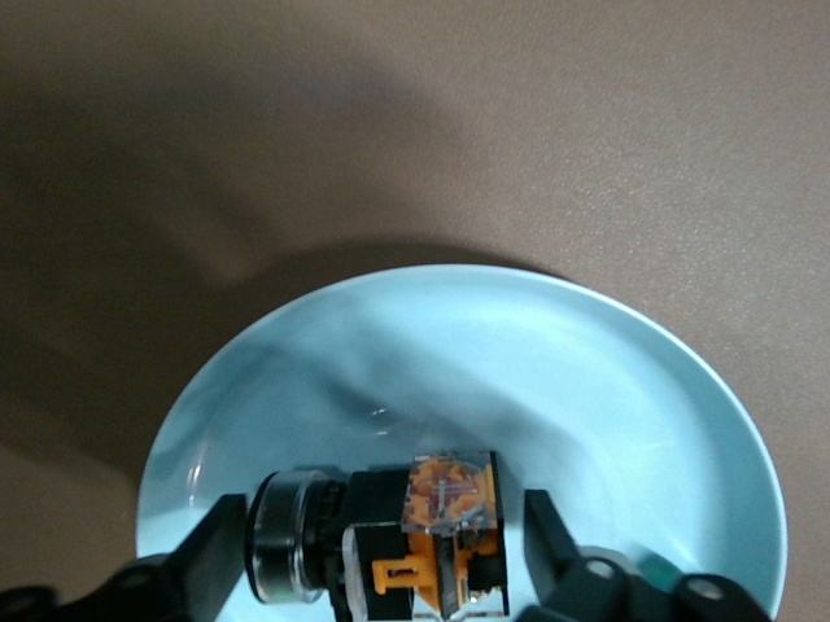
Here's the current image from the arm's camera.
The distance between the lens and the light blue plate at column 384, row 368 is 14.6 cm.
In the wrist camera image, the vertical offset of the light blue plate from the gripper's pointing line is 4.9 cm up.
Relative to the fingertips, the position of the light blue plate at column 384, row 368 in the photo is higher.
